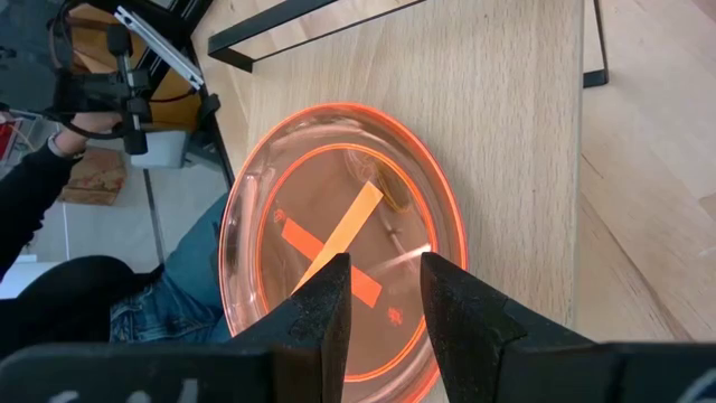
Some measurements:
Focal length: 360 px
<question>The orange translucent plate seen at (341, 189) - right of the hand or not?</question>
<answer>no</answer>
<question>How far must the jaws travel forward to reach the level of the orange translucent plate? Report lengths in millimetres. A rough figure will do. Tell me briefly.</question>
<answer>It's 84 millimetres.</answer>
